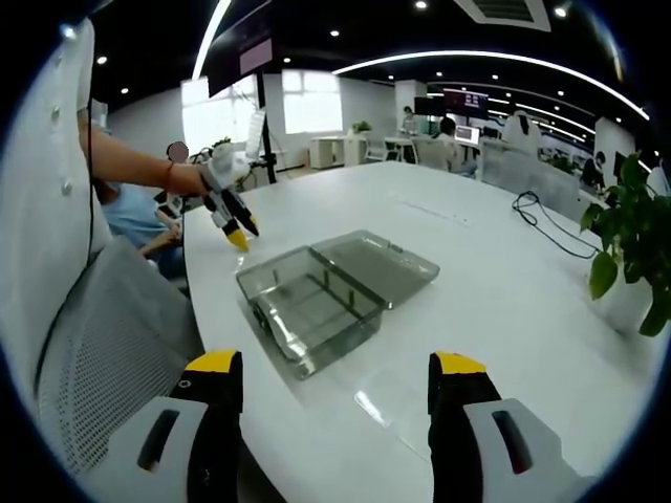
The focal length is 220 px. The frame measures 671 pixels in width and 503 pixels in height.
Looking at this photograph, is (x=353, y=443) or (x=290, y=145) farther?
(x=290, y=145)

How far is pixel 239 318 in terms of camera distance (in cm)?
27.1

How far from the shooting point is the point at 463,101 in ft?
6.005

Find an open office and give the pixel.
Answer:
[336, 105]

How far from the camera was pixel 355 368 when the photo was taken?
0.681ft

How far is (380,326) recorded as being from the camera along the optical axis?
24.1cm

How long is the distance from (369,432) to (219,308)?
10.00 inches

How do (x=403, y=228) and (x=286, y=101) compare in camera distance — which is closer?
(x=403, y=228)

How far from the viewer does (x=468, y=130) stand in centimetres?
208.4

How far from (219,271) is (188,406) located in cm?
32.4

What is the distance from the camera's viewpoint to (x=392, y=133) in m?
5.868

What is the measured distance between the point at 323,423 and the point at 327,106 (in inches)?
240.63

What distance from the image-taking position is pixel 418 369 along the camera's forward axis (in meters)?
0.198

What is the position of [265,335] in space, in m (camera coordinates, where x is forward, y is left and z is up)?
(0.247, 0.085, -0.096)

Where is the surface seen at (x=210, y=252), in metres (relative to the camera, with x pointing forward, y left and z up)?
(0.428, 0.274, 0.010)

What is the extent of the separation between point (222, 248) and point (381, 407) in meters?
0.423

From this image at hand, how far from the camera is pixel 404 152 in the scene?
338.0cm

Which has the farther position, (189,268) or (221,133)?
(221,133)
